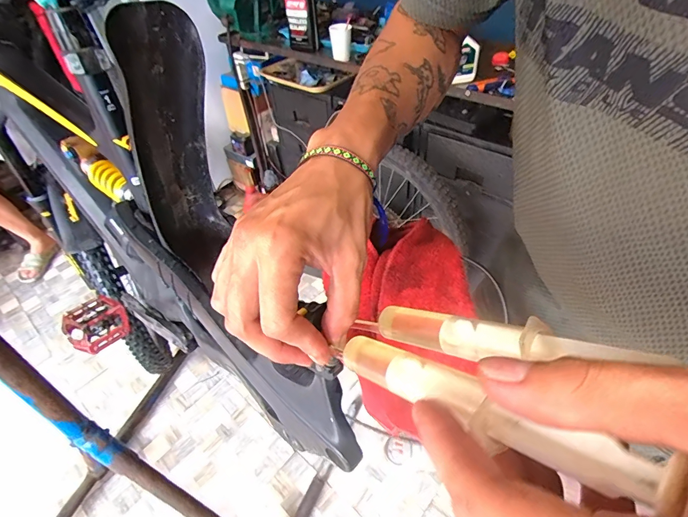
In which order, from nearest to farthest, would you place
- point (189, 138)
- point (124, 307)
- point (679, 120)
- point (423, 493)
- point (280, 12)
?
1. point (679, 120)
2. point (189, 138)
3. point (124, 307)
4. point (423, 493)
5. point (280, 12)

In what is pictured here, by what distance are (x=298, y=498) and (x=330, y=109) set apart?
4.199 ft

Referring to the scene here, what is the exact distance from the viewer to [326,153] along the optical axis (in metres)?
0.244

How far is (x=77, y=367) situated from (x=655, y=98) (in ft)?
5.870

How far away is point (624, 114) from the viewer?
0.695 feet

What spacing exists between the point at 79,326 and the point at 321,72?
3.810 feet

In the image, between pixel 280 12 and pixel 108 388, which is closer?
pixel 108 388

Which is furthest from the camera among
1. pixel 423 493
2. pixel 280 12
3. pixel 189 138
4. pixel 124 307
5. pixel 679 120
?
pixel 280 12

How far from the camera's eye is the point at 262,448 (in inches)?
47.77

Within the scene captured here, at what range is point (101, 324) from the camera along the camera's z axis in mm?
657

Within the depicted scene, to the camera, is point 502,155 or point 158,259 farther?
point 502,155

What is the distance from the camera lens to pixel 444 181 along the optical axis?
1.115m

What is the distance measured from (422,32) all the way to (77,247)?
0.880 meters

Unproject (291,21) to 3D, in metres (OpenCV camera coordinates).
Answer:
(-0.178, -0.802, 1.256)

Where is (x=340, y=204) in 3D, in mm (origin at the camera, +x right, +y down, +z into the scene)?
(-2, -33, 224)

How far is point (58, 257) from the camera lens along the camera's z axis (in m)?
1.826

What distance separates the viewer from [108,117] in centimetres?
48.0

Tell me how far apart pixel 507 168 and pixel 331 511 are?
112.6cm

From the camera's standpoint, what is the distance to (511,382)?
122 millimetres

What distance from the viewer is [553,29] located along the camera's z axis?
219 millimetres

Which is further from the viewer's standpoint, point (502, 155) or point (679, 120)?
point (502, 155)

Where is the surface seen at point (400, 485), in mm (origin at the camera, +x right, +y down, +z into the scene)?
(170, 678, 1109)

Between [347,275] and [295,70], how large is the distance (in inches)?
57.56
